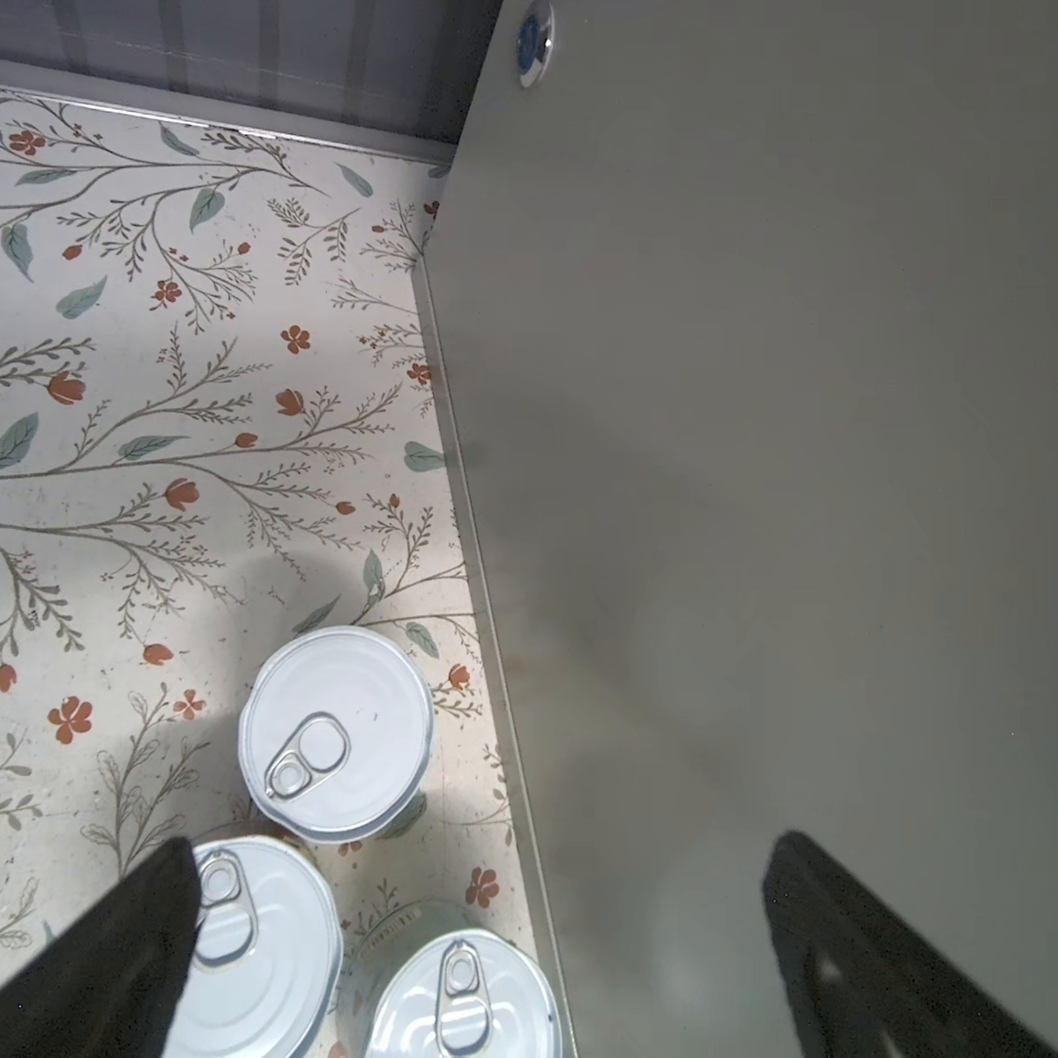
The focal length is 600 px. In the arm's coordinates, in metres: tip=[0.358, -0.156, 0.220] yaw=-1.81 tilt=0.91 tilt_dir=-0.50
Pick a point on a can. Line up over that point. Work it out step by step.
Can: pixel (338, 718)
Going straight down, the gripper lands at: (352, 834)
Gap right in the image ≈ -0.009 m
Gap up in the image ≈ 0.039 m
Image right, in the arm's axes = (cos(yaw), sin(yaw)) = (cos(-1.81), sin(-1.81)) = (-0.237, -0.972)
Image up, in the arm's axes = (-sin(yaw), cos(yaw)) = (0.972, -0.237)
Move = gap right · image right + gap up · image up = -0.009 · (-0.237, -0.972) + 0.039 · (0.972, -0.237) = (0.040, 0.000) m
Target = tip + move = (0.358, -0.156) + (0.040, 0.000) = (0.398, -0.156) m
Distance to move = √(0.040² + 0.000²) = 0.040 m
Lined up before the move (within 0.02 m)? 0.040 ≥ 0.02, so no
